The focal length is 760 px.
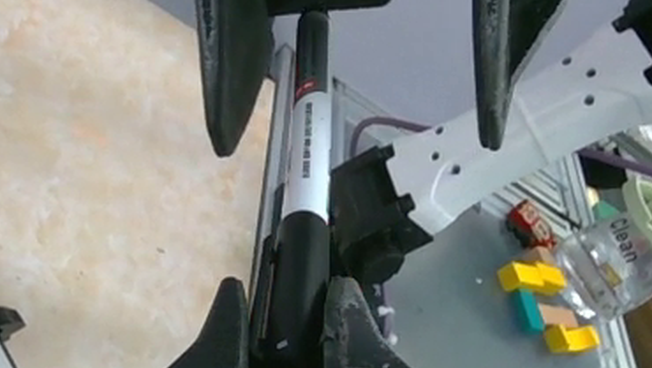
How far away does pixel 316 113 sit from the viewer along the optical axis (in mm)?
187

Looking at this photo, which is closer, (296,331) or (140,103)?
(296,331)

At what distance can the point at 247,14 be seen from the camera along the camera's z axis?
21.1cm

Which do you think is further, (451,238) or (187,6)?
(451,238)

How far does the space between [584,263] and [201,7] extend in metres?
0.86

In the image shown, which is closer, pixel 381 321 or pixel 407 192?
pixel 407 192

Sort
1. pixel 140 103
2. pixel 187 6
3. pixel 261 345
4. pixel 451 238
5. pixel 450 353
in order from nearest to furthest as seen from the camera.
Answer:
pixel 261 345 → pixel 140 103 → pixel 450 353 → pixel 187 6 → pixel 451 238

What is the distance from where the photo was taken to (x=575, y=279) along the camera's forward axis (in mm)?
967

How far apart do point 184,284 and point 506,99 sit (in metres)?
0.45

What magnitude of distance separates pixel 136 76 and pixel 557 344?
1.857ft

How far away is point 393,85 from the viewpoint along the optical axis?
3.005 feet

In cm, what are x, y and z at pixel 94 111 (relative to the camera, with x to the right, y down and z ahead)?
(-19.5, -6.0, 63.1)

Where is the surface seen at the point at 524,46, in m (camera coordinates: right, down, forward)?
(0.053, -0.037, 0.209)

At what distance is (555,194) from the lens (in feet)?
3.83

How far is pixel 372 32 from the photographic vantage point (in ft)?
2.83

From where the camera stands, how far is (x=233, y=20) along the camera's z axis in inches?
7.77

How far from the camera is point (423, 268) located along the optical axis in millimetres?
825

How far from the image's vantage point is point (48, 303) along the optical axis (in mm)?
506

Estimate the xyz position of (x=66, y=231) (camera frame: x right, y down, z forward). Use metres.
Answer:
(-0.190, 0.035, 0.546)

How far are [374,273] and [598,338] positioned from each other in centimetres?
51.4

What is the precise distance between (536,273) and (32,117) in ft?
2.01

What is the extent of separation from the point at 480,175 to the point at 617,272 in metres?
0.47

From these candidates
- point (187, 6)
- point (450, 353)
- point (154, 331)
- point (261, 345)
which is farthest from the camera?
point (187, 6)
